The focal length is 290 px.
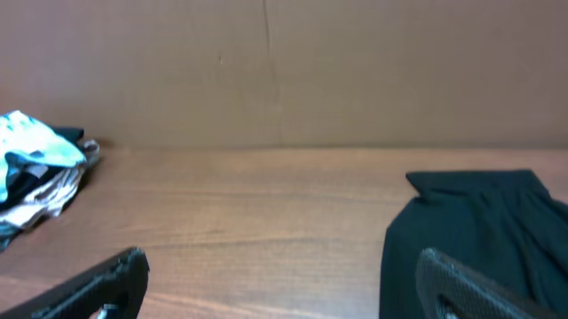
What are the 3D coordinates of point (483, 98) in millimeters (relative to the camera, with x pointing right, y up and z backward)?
(382, 113, -540)

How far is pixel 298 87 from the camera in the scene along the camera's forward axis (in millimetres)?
579

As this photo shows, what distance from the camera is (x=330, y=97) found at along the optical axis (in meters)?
0.58

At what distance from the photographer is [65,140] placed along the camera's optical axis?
609mm

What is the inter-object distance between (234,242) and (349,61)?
38.1cm

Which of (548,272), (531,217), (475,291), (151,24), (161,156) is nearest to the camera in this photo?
(475,291)

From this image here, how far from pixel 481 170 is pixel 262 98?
44.5cm

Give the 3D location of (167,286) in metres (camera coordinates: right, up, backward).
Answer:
(-0.167, -0.188, -0.418)

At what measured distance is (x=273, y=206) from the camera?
52.6 centimetres

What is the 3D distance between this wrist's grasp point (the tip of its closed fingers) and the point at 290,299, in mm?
326

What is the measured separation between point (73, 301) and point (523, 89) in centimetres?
68.3

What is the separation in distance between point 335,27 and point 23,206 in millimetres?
670

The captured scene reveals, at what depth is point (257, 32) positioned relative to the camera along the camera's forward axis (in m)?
0.52

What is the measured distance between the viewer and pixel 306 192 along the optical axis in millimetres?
547

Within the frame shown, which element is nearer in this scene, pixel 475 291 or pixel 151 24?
pixel 475 291

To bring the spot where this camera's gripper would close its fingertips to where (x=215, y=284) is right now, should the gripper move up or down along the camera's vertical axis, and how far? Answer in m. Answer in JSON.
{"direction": "down", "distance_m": 0.147}

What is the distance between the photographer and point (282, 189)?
56.4 cm

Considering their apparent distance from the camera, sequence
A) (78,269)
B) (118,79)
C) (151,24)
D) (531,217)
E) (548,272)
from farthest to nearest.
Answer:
(118,79) > (151,24) > (78,269) > (531,217) > (548,272)

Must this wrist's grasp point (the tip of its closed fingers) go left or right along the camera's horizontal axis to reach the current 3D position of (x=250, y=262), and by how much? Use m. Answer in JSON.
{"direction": "left", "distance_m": 0.046}

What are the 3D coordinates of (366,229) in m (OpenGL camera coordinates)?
(0.136, -0.115, -0.461)

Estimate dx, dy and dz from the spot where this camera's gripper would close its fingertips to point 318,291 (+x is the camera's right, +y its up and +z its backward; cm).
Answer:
(5.0, -14.5, -29.2)

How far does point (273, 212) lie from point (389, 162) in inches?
10.30

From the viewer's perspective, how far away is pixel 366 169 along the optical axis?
58.0cm

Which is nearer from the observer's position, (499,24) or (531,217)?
(531,217)

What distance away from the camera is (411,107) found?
1.877ft

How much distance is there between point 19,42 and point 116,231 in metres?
0.47

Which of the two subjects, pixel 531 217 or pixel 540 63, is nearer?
pixel 531 217
